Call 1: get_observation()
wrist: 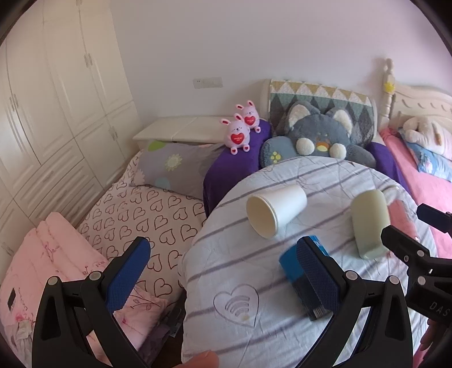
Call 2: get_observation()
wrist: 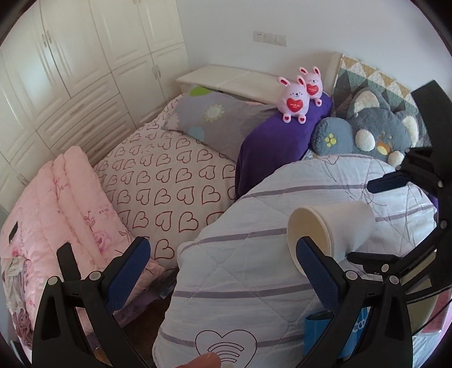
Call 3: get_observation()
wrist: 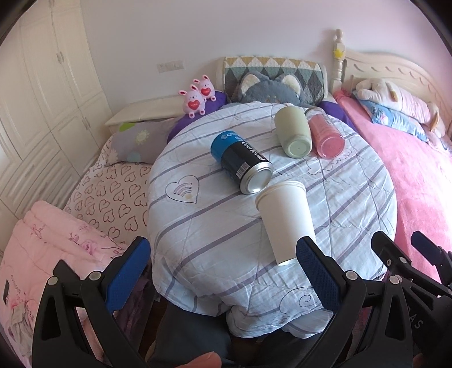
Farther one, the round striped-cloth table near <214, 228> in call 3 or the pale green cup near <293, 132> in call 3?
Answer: The pale green cup.
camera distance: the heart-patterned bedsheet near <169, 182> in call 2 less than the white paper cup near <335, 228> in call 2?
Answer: No.
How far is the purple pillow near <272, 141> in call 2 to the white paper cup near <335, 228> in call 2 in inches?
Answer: 16.9 in.
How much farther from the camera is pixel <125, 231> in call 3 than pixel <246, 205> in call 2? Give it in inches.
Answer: 20.4 in.
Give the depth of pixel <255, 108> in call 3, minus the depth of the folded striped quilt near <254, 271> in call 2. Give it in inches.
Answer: 13.5 in.
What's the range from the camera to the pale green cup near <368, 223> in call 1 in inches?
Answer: 8.3 in.
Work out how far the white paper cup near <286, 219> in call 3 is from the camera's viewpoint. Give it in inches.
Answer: 7.8 in.
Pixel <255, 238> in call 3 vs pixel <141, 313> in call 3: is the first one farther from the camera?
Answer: No.
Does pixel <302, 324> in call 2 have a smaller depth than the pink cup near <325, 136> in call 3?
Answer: Yes.
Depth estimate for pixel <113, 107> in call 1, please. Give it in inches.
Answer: 54.4 in.
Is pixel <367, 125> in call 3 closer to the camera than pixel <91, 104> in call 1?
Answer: Yes.
